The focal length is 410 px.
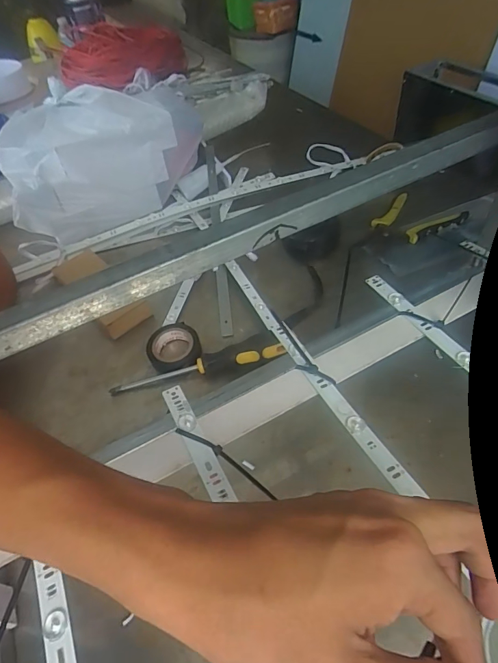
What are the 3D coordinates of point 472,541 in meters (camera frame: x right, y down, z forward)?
(0.092, 0.087, 0.170)

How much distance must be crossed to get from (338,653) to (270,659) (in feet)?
0.071

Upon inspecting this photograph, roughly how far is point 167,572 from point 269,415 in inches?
6.47

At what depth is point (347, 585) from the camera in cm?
13.6

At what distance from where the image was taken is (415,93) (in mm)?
1239

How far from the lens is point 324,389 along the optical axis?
0.306 meters

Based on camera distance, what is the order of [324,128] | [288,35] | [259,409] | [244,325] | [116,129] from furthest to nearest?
[288,35] > [324,128] > [116,129] > [244,325] > [259,409]

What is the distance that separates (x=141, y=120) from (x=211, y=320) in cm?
29.7

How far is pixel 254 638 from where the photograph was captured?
132 mm

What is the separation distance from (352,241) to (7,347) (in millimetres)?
438

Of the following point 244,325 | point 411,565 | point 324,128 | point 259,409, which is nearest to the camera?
point 411,565

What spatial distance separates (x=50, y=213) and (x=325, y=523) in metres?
0.595

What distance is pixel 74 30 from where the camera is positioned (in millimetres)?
976

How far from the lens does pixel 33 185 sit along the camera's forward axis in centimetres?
57.0

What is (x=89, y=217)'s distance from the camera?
62.2 centimetres

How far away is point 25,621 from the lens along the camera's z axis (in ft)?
1.072

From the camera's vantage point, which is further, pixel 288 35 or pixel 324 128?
pixel 288 35

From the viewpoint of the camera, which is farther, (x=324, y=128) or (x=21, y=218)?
(x=324, y=128)

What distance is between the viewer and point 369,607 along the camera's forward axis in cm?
13.4

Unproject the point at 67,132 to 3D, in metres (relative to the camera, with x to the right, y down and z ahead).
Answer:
(-0.249, -0.272, 0.566)

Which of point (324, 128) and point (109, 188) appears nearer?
point (109, 188)

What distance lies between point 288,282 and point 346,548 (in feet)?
1.365

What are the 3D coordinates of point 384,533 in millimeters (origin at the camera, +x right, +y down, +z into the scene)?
(48, 71, 145)
